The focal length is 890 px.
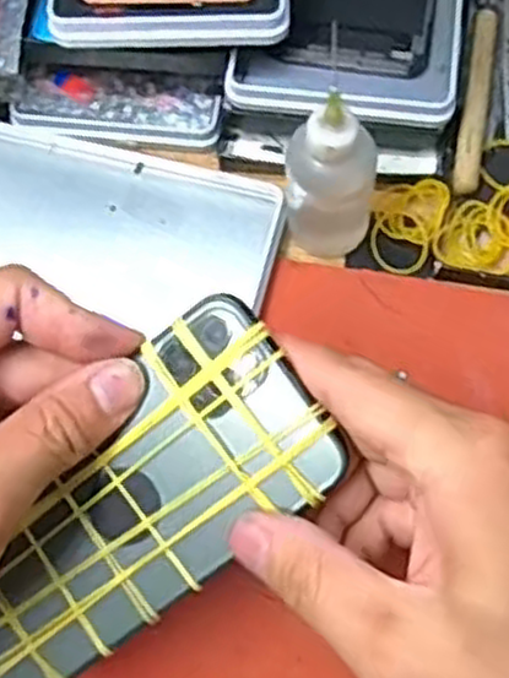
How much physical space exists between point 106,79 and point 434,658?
299 millimetres

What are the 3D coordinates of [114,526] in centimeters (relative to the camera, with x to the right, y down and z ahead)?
(-4.4, 5.9, 28.9)

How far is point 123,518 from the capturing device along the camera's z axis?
0.289m

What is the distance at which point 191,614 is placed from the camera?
13.63 inches

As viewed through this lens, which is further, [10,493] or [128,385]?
[128,385]

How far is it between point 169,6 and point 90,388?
0.573 ft

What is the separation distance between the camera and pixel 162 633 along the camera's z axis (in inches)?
13.63

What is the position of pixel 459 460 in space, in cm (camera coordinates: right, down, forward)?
(5.3, 3.1, 23.3)

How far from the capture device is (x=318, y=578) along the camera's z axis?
252 millimetres

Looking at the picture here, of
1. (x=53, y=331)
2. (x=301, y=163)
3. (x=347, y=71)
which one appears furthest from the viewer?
(x=347, y=71)

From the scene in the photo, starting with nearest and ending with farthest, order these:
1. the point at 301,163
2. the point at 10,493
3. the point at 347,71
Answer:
the point at 10,493, the point at 301,163, the point at 347,71

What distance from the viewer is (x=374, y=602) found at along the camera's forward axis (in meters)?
0.241

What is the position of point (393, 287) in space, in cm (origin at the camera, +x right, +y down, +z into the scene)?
(6.1, -2.3, 39.0)

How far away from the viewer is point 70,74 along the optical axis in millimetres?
419

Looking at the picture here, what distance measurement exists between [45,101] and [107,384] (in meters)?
0.191

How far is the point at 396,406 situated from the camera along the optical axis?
0.247 m

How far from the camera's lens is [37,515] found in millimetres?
295

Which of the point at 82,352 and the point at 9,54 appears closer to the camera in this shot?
the point at 82,352

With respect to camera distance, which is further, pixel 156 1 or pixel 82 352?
pixel 156 1

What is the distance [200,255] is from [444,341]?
11.2cm

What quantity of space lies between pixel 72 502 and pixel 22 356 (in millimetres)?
49

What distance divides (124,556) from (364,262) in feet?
0.577

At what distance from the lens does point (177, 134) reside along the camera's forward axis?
413mm
